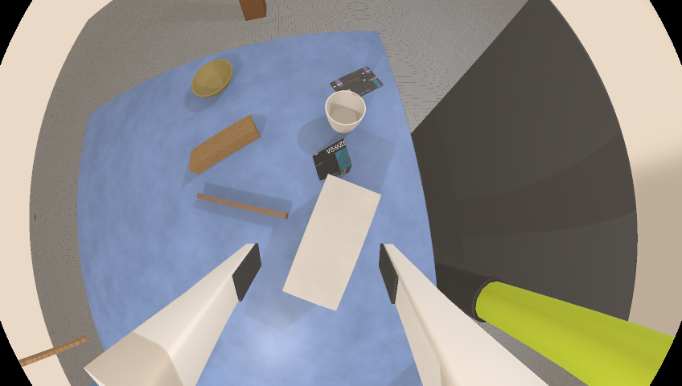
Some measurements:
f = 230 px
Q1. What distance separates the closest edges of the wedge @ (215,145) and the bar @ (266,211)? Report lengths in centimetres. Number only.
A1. 3.7

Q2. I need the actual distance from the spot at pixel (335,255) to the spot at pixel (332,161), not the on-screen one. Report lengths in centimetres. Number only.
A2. 14.4

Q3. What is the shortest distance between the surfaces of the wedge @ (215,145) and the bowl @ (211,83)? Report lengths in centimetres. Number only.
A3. 6.8

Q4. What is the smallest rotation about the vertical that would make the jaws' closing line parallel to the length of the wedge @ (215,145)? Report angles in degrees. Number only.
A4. 29

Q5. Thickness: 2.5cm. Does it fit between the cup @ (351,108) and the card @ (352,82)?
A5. nope

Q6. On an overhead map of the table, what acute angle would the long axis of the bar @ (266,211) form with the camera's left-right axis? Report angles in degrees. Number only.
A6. 10

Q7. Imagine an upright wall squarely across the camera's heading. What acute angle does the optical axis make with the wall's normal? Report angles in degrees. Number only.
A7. 81

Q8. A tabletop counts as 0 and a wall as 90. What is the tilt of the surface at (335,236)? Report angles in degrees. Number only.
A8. 0

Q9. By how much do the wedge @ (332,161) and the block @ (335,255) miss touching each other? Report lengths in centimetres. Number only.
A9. 1.3

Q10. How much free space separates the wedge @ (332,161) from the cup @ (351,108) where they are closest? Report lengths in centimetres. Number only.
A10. 1.9

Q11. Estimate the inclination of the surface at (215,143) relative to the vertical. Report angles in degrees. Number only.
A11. 57

